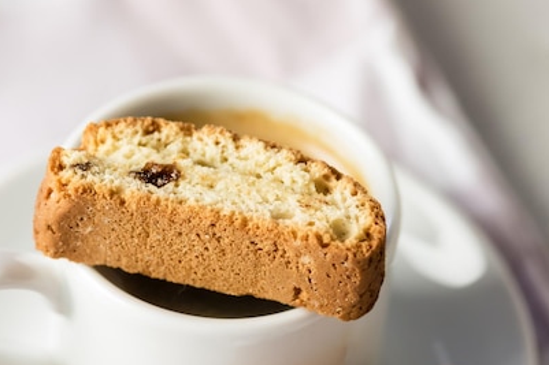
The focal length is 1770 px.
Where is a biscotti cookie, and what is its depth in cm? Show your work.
Location: (212, 213)
Edge pixels: (45, 178), (382, 252)
Span in the image = √((382 - 45)² + (252 - 178)²) = 345 px
Actual span ≈ 6.0 cm
Depth = focal length · actual span / span in the image = 1770 · 6.0 / 345 = 30.8 cm
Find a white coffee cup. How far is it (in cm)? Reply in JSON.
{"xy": [159, 347], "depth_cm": 31.5}
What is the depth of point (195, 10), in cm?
45.5
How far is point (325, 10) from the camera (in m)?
0.457
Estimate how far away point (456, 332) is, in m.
0.369
